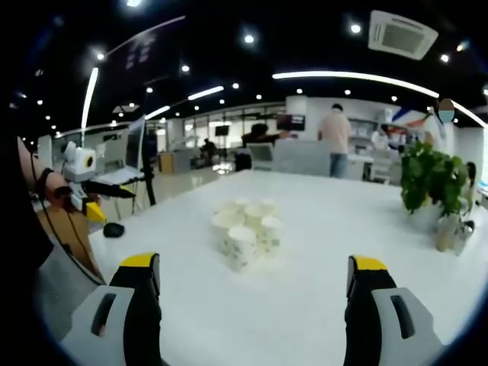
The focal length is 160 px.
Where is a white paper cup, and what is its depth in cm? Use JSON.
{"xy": [242, 248], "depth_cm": 28.5}
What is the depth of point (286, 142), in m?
1.24
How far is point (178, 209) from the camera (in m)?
0.61
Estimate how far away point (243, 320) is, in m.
0.19
